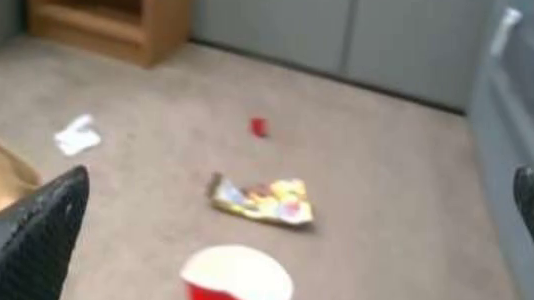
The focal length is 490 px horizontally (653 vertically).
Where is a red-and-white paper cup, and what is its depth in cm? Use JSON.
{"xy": [240, 291], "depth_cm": 56.2}
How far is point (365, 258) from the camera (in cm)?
83.8
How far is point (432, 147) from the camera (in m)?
1.269
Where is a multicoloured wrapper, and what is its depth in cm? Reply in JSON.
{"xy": [280, 203], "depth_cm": 93.1}
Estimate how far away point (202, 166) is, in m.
1.014
